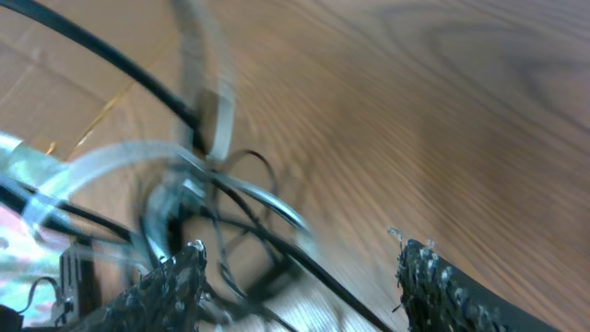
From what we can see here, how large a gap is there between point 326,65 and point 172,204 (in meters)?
0.327

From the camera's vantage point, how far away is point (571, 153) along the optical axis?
0.243 metres

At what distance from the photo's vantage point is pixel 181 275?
8.1 cm

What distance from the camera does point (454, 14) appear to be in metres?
0.356

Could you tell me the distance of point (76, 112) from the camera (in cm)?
77.0

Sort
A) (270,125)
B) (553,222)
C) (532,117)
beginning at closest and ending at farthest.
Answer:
(553,222) → (532,117) → (270,125)

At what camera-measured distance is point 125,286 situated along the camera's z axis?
468 mm

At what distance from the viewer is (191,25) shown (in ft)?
2.433

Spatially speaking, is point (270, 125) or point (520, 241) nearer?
point (520, 241)

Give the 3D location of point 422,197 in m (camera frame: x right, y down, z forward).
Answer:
(0.126, 0.032, 0.289)

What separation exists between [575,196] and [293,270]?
257 mm

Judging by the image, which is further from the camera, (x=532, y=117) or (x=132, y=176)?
(x=132, y=176)

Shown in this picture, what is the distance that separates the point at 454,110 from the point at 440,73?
5.2 centimetres

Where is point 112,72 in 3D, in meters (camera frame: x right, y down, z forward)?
(-0.461, -0.236, 0.760)

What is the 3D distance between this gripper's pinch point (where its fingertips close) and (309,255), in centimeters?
24.2

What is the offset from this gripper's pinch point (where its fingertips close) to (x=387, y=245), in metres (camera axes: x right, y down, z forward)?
(0.092, 0.044, 0.194)

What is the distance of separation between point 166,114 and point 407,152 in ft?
1.631

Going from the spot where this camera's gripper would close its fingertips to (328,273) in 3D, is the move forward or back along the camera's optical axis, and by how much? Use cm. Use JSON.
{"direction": "forward", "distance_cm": 21.3}

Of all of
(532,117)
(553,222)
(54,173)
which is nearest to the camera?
(553,222)

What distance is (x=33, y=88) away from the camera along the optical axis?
0.700 m

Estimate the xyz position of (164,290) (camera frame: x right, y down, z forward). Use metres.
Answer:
(-0.030, 0.030, 0.071)

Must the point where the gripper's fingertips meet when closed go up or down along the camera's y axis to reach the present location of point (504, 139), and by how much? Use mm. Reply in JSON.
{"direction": "up", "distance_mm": 58}

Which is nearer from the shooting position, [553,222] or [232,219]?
[553,222]

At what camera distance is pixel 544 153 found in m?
0.252

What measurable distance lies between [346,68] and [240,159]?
0.199m

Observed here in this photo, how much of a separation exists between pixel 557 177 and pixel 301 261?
24.2 cm

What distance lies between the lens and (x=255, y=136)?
0.449 m
